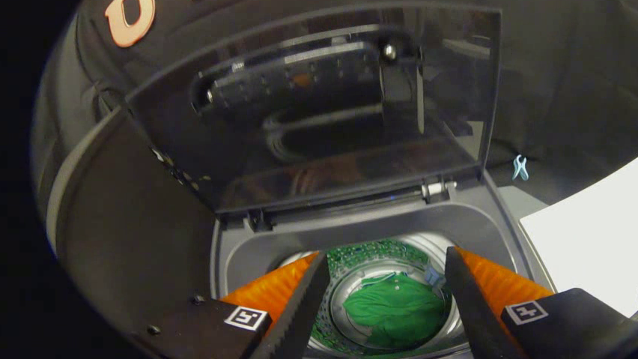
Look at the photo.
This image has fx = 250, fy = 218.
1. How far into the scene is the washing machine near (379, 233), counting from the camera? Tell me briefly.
Close to 0.307 m.
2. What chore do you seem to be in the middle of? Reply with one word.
Laundry
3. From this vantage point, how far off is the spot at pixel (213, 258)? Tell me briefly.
0.302 m or so.
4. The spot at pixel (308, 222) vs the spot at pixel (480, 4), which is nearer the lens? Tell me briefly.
Going with the spot at pixel (308, 222).
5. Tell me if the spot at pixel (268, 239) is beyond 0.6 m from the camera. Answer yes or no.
no
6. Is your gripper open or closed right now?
It is open.
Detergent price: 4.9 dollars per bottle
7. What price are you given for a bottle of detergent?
A bottle of detergent costs 4.9 dollars.
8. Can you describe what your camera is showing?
My open gripper with orange and black fingers is over a grey top-loading machine with its dark see-through lid raised and a green cloth inside the drum.
